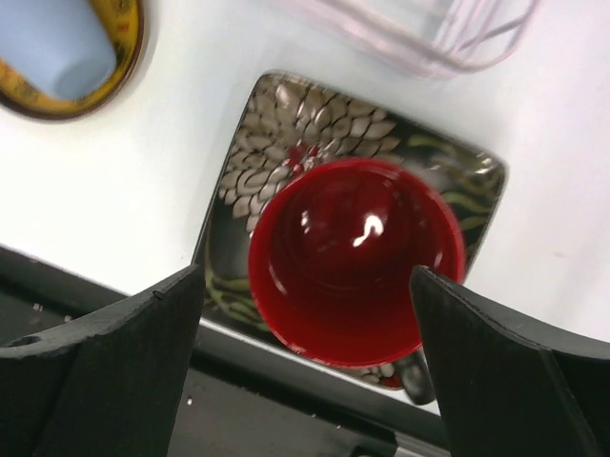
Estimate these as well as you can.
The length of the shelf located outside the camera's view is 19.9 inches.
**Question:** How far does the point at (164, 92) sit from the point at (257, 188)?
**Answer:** Roughly 4.1 inches.

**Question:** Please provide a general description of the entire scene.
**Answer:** A mug with a glossy red interior rests on a dark square plate decorated with a floral pattern, with two dark gripper fingers extending towards it from the bottom of the view. A pale bluish cup on a round amber-coloured dish is partly visible in the upper left, and part of a translucent, pale rack-like or basket-like item appears at the top. The objects are arranged on a white surface, with a dark area below it.

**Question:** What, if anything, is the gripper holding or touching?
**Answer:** The gripper's fingers are positioned around the near rim of the red-lined mug, although it is not clear whether they are touching it.

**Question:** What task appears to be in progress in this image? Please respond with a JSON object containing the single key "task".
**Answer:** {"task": "picking up or placing a mug on a square floral plate"}

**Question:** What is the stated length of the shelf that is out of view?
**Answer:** 19.9 inches

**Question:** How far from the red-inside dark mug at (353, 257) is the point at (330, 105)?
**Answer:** Roughly 4.3 inches.

